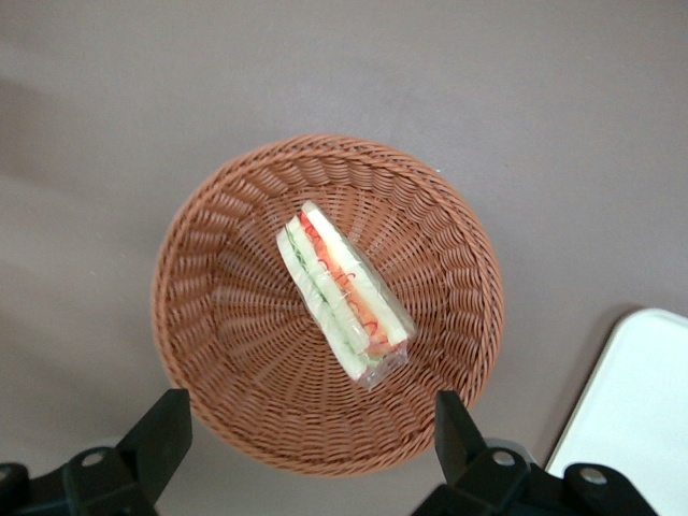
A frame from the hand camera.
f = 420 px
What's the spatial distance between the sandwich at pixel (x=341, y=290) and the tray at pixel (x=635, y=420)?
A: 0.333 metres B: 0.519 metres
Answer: A
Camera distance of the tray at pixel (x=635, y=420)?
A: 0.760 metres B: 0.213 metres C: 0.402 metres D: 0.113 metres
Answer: C
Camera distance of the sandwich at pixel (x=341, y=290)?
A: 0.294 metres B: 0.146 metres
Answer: A
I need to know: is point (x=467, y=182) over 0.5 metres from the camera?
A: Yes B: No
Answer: B
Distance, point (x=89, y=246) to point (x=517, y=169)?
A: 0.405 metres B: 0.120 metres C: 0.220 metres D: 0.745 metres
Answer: A
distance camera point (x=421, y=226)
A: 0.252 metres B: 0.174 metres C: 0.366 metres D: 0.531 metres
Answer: C
